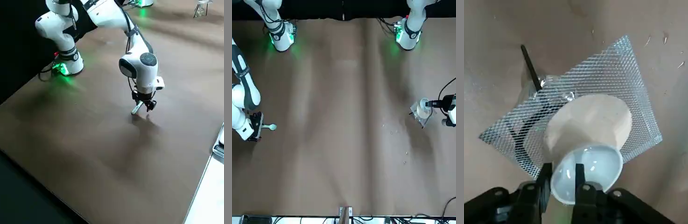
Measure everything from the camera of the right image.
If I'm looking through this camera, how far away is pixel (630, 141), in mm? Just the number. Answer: 183
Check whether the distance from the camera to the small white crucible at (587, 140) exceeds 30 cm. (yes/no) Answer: No.
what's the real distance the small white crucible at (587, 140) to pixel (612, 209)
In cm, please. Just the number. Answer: 5.6
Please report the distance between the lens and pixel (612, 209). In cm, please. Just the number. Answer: 9.7
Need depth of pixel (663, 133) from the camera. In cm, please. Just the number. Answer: 41.5
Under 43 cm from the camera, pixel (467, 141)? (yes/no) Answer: Yes.
